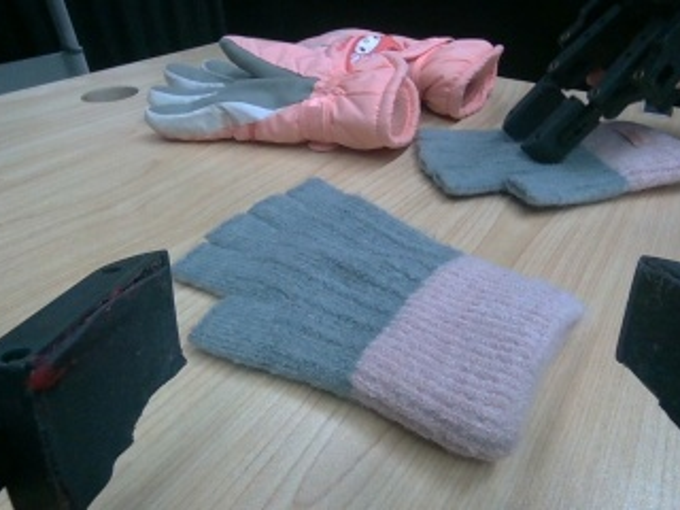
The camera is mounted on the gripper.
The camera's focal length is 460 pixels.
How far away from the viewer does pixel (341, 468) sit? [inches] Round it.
~5 inches
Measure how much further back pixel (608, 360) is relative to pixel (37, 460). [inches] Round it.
~4 inches
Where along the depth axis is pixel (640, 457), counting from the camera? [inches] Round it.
~5 inches
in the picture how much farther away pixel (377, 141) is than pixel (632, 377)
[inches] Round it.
~5 inches
